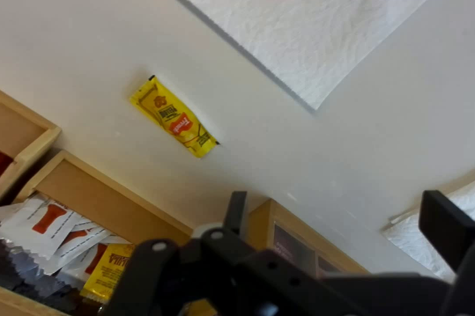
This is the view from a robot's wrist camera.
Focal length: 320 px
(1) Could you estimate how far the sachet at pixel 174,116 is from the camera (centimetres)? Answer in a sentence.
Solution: From where the picture was taken, the sachet at pixel 174,116 is about 27.3 centimetres away.
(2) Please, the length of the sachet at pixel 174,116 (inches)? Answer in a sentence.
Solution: The longest side of the sachet at pixel 174,116 is approximately 3.1 inches.
